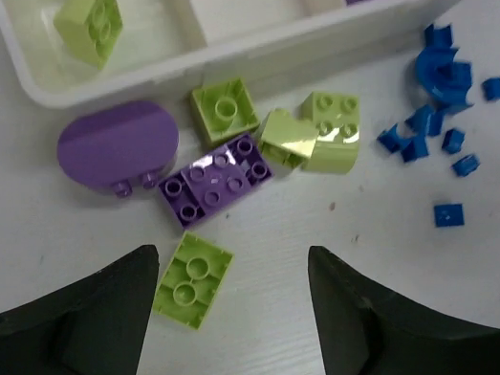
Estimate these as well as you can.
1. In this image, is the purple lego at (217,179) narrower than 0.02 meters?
nope
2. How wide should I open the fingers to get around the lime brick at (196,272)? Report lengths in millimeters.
32 millimeters
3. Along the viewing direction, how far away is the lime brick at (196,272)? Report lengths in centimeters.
21.2 centimeters
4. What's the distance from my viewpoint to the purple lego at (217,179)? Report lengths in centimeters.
22.0 centimeters
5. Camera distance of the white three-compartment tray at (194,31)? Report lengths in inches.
8.8 inches
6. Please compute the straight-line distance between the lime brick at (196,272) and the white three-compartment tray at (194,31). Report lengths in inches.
5.6 inches
